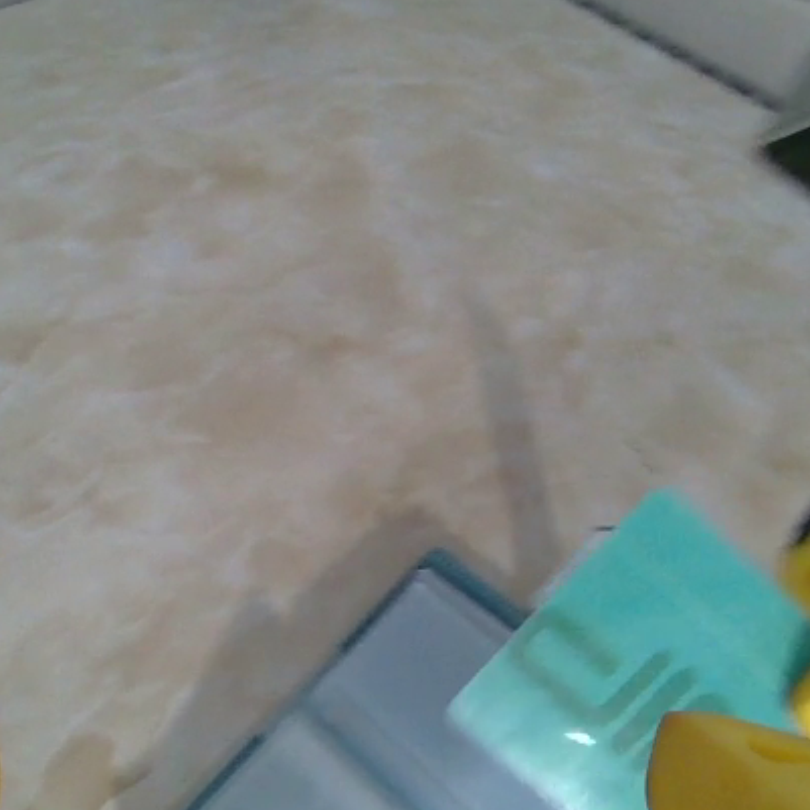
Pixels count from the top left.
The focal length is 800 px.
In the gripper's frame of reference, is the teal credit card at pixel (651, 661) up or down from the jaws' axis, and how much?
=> 2.0 cm down.
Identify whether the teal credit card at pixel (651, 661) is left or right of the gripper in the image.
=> Right.
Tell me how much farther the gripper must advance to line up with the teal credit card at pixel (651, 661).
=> Approximately 3.9 cm.
